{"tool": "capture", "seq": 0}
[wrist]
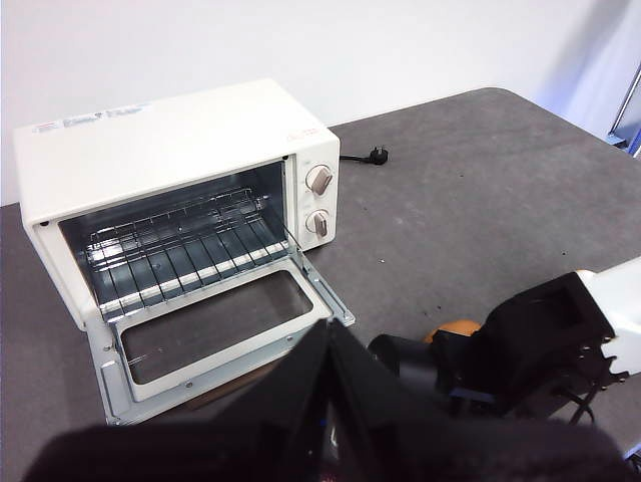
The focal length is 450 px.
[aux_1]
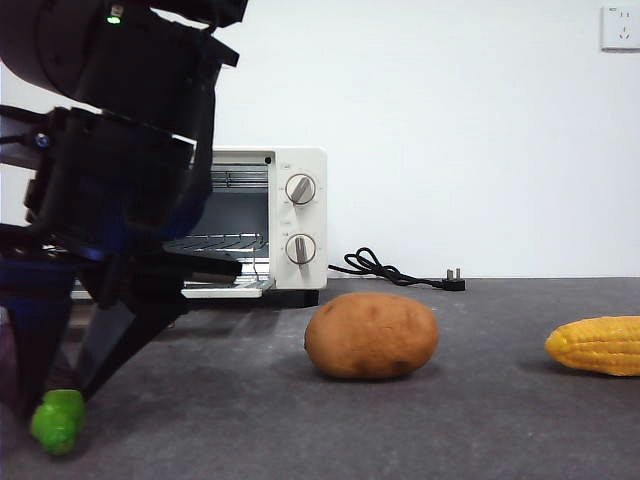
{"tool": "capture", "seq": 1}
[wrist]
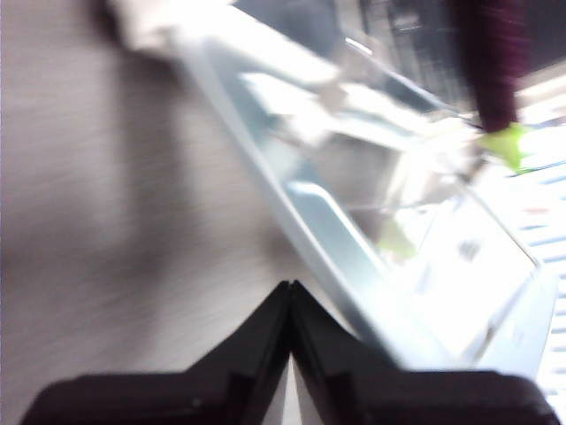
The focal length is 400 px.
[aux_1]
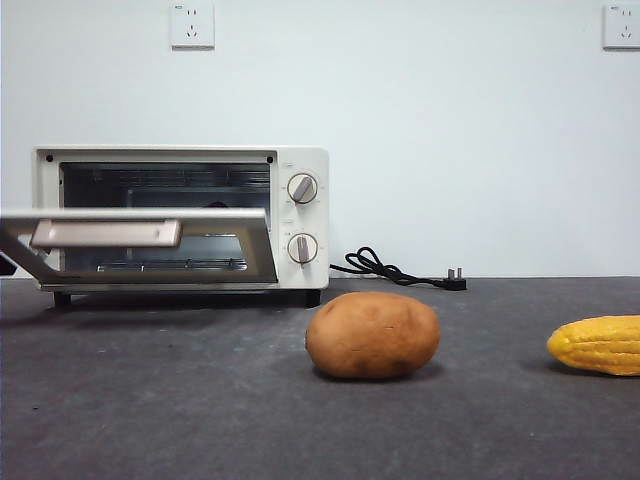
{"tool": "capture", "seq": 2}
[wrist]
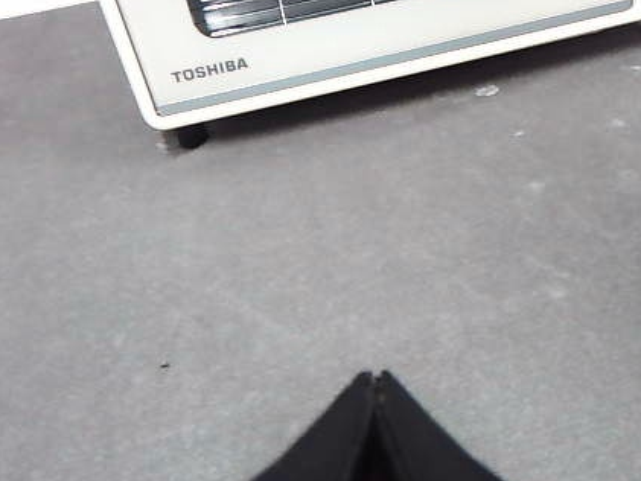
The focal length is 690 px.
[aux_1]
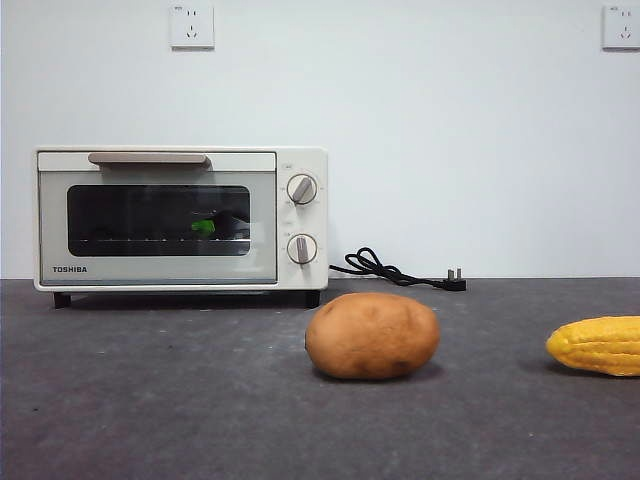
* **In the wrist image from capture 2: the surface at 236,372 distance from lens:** 28.2 centimetres.
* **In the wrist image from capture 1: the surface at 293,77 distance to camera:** 21.3 centimetres.
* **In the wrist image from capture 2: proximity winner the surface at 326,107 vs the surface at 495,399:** The surface at 495,399.
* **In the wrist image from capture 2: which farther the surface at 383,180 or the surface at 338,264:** The surface at 383,180.
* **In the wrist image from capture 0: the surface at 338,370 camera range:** 10.1 centimetres.
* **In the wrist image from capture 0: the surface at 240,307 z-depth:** 62.9 centimetres.
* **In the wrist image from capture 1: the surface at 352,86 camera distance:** 25.6 centimetres.
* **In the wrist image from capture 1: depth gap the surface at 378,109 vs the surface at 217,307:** 8.3 centimetres.
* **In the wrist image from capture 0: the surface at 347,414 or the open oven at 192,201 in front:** The surface at 347,414.
